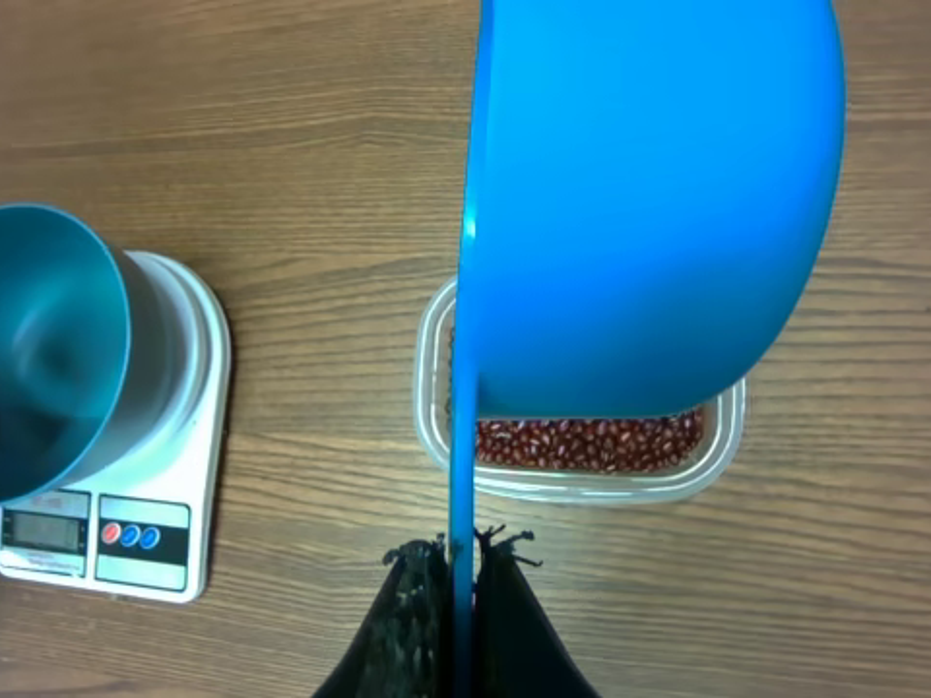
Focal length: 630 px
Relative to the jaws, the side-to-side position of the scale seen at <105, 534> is nine inches left.
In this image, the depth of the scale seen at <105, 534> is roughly sixteen inches.
